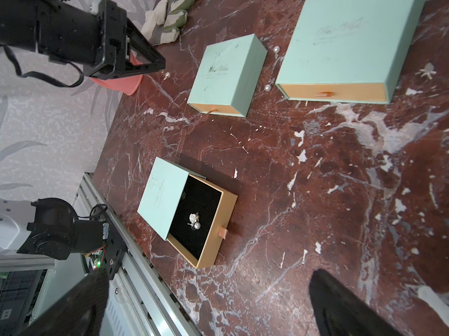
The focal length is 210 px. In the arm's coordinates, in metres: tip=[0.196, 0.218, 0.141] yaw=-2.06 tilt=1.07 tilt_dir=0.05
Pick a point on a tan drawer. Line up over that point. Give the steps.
Tan drawer: at (224, 204)
Where the gripper would land: (308, 264)
Gap right in the image ≈ -0.076 m
Gap up in the image ≈ 0.058 m
Image right, in the arm's axes = (cos(yaw), sin(yaw)) = (cos(-2.06), sin(-2.06)) = (-0.470, -0.883)
Image up, in the arm's axes = (-sin(yaw), cos(yaw)) = (0.883, -0.470)
Move = gap right × image right + gap up × image up = -0.076 × (-0.470, -0.883) + 0.058 × (0.883, -0.470) = (0.087, 0.040) m
New position = tip + move = (0.196, 0.218) + (0.087, 0.040) = (0.283, 0.258) m
Distance to move = √(0.087² + 0.040²) = 0.096 m
Lined up before moving (within 0.02 m)? 0.096 ≥ 0.02, so no
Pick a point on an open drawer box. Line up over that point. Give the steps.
Open drawer box: at (163, 195)
Where the gripper would land: (308, 264)
Gap right in the image ≈ -0.177 m
Gap up in the image ≈ 0.080 m
Image right, in the arm's axes = (cos(yaw), sin(yaw)) = (cos(-2.06), sin(-2.06)) = (-0.470, -0.883)
Image up, in the arm's axes = (-sin(yaw), cos(yaw)) = (0.883, -0.470)
Move = gap right × image right + gap up × image up = -0.177 × (-0.470, -0.883) + 0.080 × (0.883, -0.470) = (0.154, 0.119) m
New position = tip + move = (0.196, 0.218) + (0.154, 0.119) = (0.350, 0.337) m
Distance to move = √(0.154² + 0.119²) = 0.195 m
Lined up before moving (within 0.02 m)? 0.195 ≥ 0.02, so no
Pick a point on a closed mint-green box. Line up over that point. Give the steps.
Closed mint-green box: at (226, 72)
Where the gripper would land: (308, 264)
Gap right in the image ≈ -0.054 m
Gap up in the image ≈ 0.217 m
Image right, in the arm's axes = (cos(yaw), sin(yaw)) = (cos(-2.06), sin(-2.06)) = (-0.470, -0.883)
Image up, in the arm's axes = (-sin(yaw), cos(yaw)) = (0.883, -0.470)
Move = gap right × image right + gap up × image up = -0.054 × (-0.470, -0.883) + 0.217 × (0.883, -0.470) = (0.217, -0.054) m
New position = tip + move = (0.196, 0.218) + (0.217, -0.054) = (0.413, 0.164) m
Distance to move = √(0.217² + (-0.054)²) = 0.224 m
Lined up before moving (within 0.02 m)? 0.224 ≥ 0.02, so no
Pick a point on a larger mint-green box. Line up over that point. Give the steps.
Larger mint-green box: at (348, 31)
Where the gripper would land: (308, 264)
Gap right in the image ≈ 0.076 m
Gap up in the image ≈ 0.175 m
Image right, in the arm's axes = (cos(yaw), sin(yaw)) = (cos(-2.06), sin(-2.06)) = (-0.470, -0.883)
Image up, in the arm's axes = (-sin(yaw), cos(yaw)) = (0.883, -0.470)
Move = gap right × image right + gap up × image up = 0.076 × (-0.470, -0.883) + 0.175 × (0.883, -0.470) = (0.119, -0.149) m
New position = tip + move = (0.196, 0.218) + (0.119, -0.149) = (0.315, 0.069) m
Distance to move = √(0.119² + (-0.149)²) = 0.191 m
Lined up before moving (within 0.02 m)? 0.191 ≥ 0.02, so no
